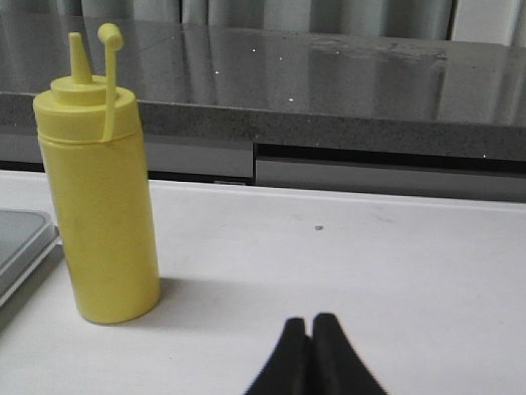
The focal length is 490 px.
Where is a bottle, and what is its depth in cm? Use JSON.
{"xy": [97, 200], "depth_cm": 31.8}
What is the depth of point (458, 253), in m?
0.484
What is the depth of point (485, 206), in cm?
57.6
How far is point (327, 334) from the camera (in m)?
0.102
